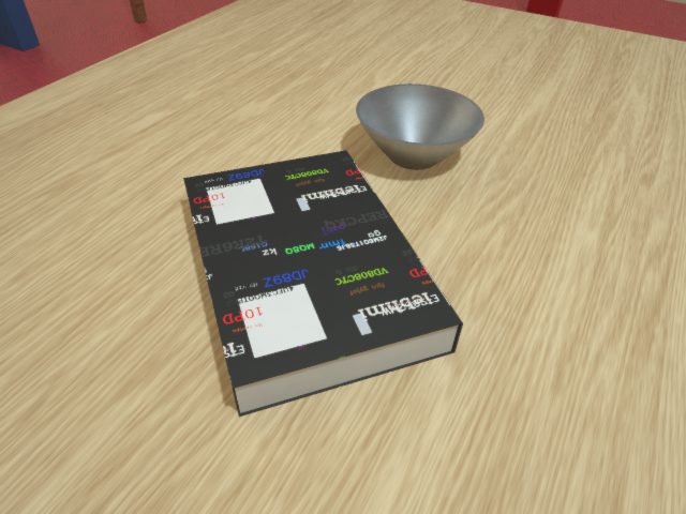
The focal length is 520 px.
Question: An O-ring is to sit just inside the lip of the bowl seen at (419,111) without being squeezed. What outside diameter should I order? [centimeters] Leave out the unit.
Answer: 12.9

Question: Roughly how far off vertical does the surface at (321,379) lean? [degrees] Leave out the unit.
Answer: 0

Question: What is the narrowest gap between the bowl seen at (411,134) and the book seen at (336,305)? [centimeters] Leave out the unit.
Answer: 2.9

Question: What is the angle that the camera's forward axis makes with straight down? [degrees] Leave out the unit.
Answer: 47

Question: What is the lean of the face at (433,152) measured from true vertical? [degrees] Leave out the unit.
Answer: 33

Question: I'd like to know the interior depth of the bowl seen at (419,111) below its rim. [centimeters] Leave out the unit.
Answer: 5.3

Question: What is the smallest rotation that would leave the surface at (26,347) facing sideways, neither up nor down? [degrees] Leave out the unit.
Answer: 90

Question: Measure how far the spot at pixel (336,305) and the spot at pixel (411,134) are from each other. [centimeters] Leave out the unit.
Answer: 30.5

